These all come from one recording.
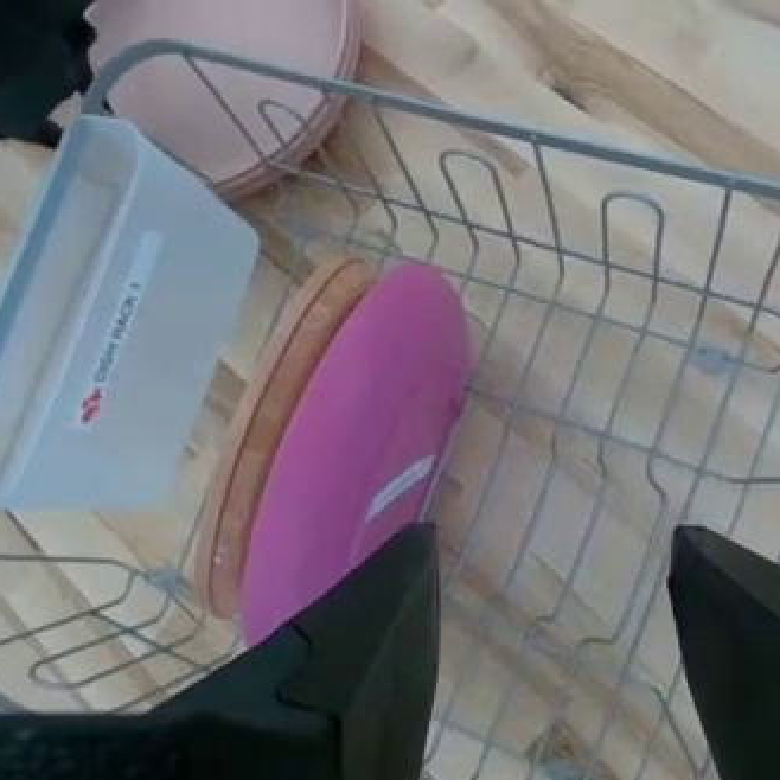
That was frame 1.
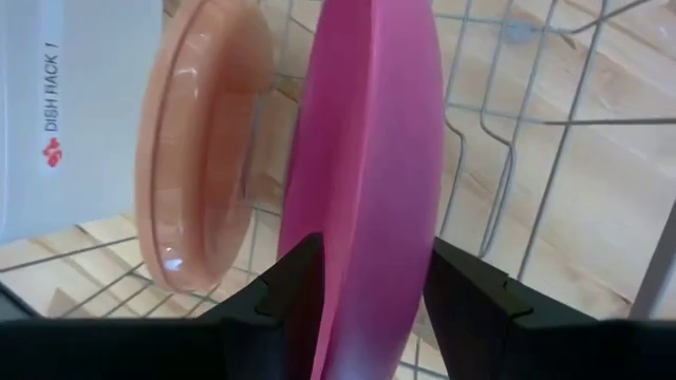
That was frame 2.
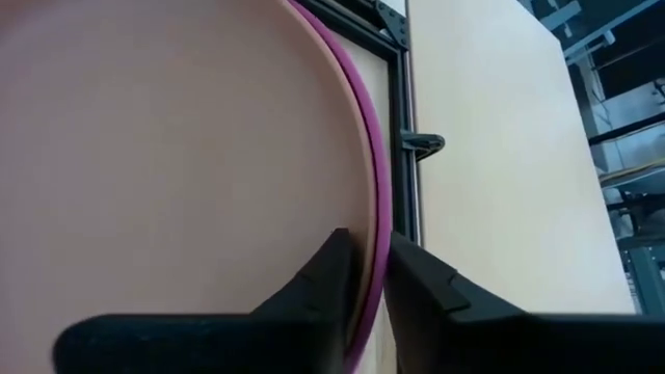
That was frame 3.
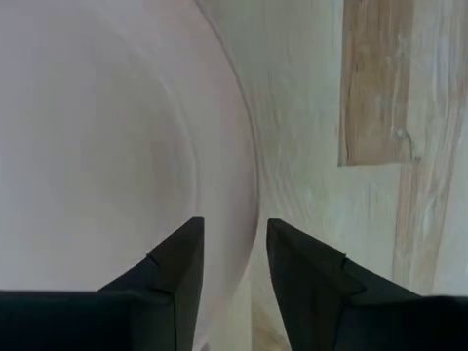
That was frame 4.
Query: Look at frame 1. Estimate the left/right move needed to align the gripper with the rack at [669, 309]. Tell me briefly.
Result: Just about 9.1 cm to the right.
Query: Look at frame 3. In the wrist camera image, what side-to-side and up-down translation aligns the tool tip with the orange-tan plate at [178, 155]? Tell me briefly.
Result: It needs 7.8 cm to the left and 2.0 cm up.
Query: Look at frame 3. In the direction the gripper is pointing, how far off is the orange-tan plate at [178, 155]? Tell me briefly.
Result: 4.2 cm from the fingertips.
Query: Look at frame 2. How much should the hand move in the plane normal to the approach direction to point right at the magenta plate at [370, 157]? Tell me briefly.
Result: You'd go 0.5 cm to the left and 3.9 cm up.
